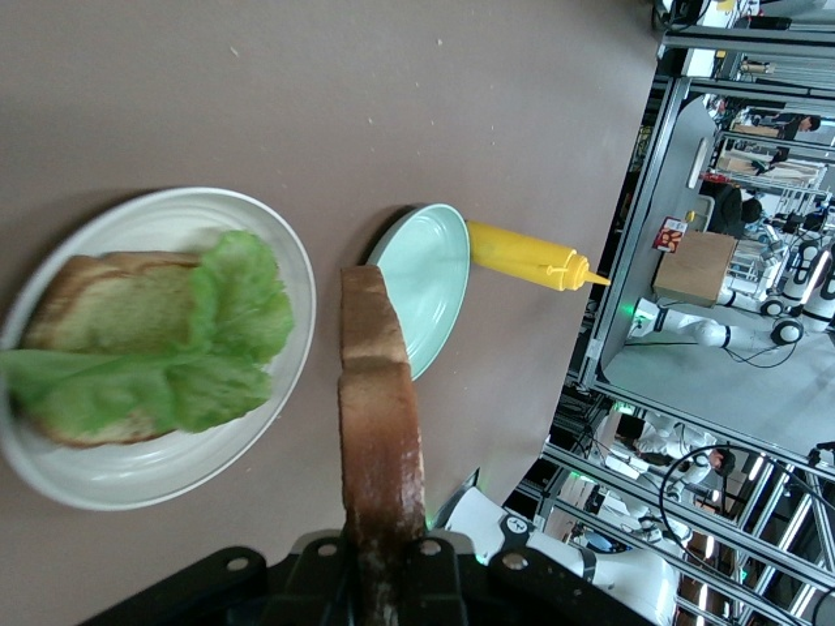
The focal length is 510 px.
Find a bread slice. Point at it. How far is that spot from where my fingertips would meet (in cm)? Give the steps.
Where the fingertips would meet: at (390, 509), depth ≈ 16.4 cm
Bread slice: at (379, 403), depth ≈ 11.6 cm
Ahead = object depth − fingertip depth = 11.6 − 16.4 = -4.8 cm
Right of the fingertips ≈ 0.1 cm
Down from the fingertips ≈ -4.3 cm
Distance = √(ahead² + right² + down²) = √((-4.8)² + 0.1² + (-4.3)²) = 6.4 cm
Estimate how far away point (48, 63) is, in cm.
22.3
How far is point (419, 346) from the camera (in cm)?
59.6
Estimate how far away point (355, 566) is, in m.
0.117
